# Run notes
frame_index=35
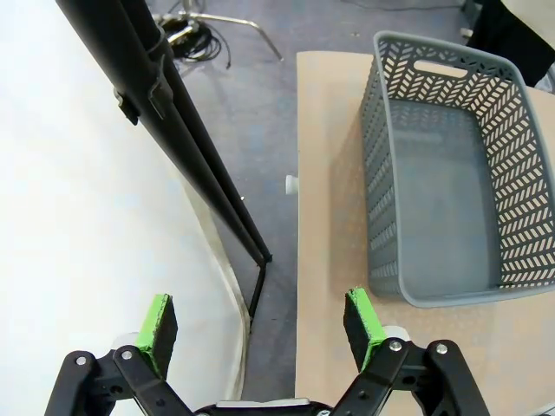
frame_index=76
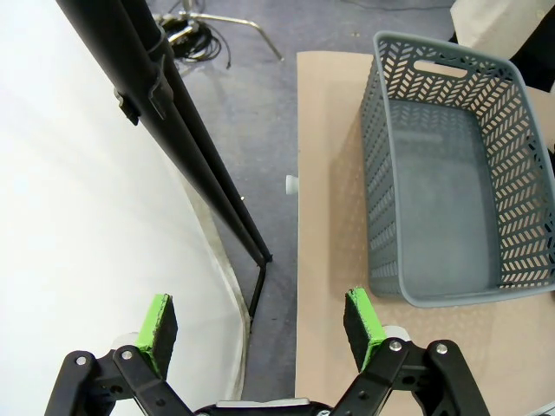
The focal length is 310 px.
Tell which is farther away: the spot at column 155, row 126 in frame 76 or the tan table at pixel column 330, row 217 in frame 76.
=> tan table at pixel column 330, row 217 in frame 76
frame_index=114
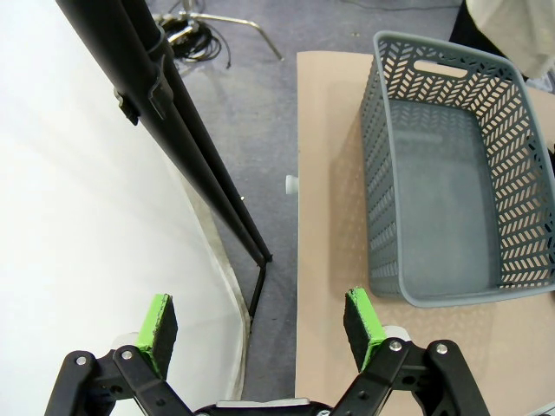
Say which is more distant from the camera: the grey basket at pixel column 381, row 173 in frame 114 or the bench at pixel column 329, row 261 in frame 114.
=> bench
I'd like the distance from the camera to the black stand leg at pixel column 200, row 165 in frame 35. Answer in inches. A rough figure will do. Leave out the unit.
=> 11
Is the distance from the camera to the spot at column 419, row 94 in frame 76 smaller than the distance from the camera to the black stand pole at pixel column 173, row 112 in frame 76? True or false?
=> false
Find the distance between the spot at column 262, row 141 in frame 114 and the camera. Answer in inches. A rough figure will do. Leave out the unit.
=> 56
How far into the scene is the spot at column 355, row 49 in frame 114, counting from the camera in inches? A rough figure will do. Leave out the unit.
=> 61
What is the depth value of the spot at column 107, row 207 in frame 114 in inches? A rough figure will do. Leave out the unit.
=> 21
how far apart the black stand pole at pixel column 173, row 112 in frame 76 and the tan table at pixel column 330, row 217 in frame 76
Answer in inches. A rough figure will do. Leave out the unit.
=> 10
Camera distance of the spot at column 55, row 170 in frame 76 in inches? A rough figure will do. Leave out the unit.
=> 16
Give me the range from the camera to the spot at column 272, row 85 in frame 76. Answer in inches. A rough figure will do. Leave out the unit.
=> 59
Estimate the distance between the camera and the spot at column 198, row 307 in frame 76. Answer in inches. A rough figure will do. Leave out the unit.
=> 31
